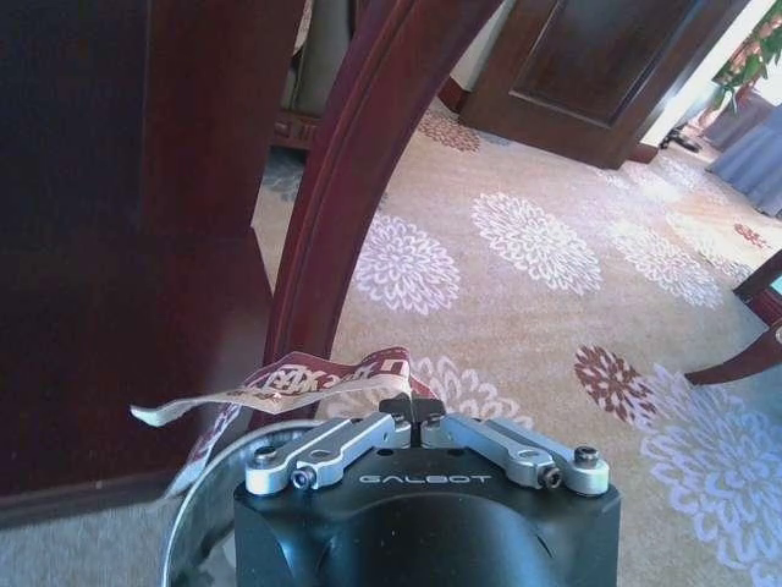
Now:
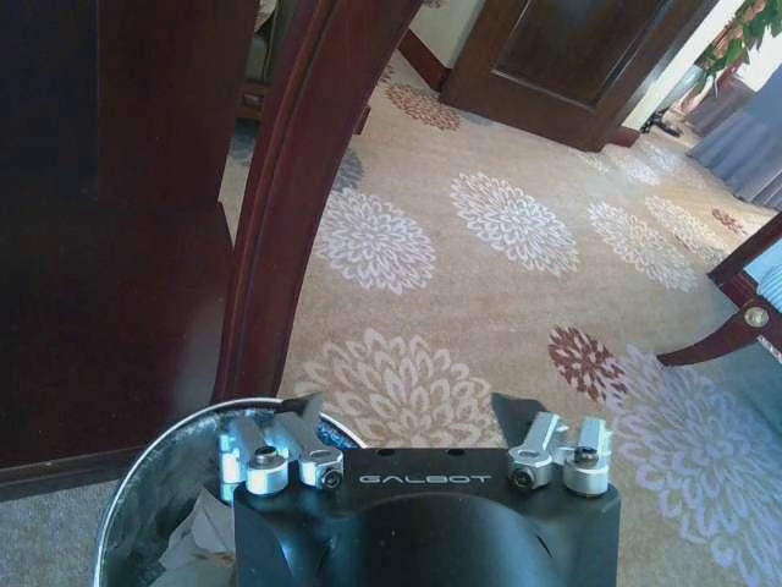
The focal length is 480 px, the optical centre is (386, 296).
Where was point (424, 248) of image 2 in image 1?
[448, 269]
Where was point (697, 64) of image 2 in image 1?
[714, 80]
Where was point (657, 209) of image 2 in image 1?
[679, 225]
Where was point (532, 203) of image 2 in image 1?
[552, 222]
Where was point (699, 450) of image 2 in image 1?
[733, 472]
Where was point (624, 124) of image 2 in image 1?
[643, 141]
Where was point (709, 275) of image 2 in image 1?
[735, 292]
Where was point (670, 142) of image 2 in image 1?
[688, 157]
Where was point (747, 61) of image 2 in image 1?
[765, 76]
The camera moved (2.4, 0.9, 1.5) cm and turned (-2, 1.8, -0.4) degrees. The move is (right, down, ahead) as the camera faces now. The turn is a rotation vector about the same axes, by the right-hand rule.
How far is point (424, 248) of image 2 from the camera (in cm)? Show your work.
Match in image 1: (448, 269)
Lens distortion: small
Corrected for the turn = (448, 269) rotated by (2, -1.8, 0.4) degrees = (433, 253)
Parallax in x = 433 - 424 = 9 px, too small to triangulate
Depth by eye: about 112.9 cm
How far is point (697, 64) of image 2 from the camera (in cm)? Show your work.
Match in image 1: (714, 80)
Lens distortion: small
Corrected for the turn = (714, 80) rotated by (2, -1.8, 0.4) degrees = (699, 67)
Parallax in y = 67 - 64 = 3 px, too small to triangulate
Depth by eye: about 265.8 cm
